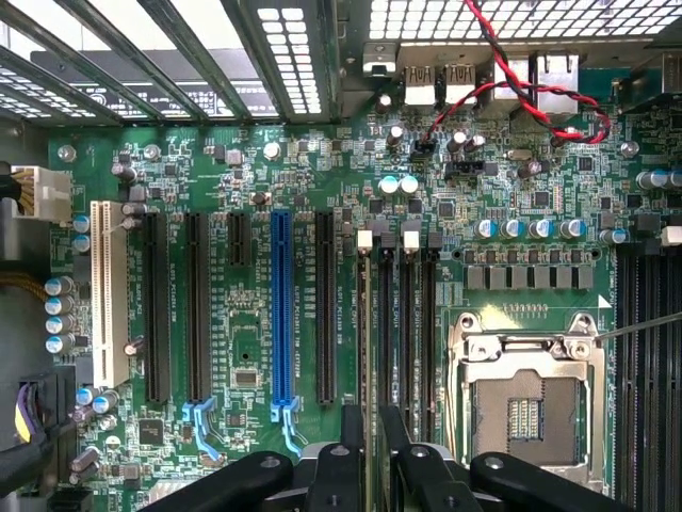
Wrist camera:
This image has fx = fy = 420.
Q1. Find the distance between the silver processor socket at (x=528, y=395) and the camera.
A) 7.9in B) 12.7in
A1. A)

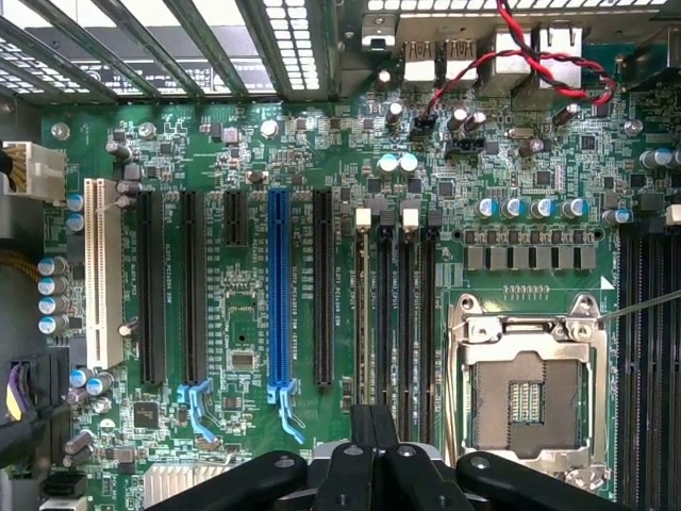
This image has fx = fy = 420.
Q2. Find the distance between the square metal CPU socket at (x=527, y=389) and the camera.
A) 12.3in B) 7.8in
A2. B)

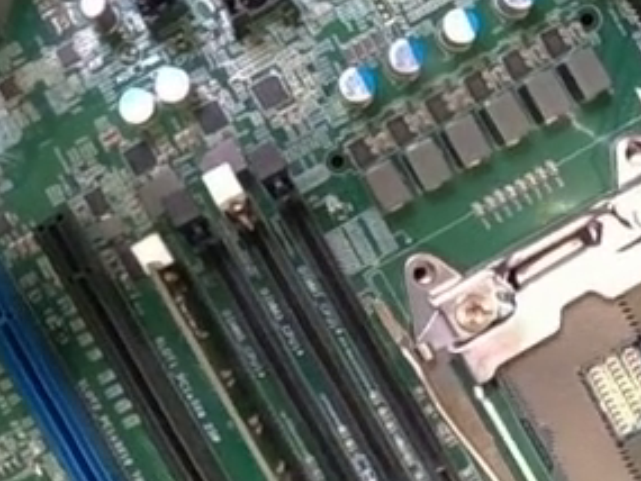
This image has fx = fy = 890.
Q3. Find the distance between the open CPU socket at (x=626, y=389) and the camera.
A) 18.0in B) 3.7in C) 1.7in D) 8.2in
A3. D)

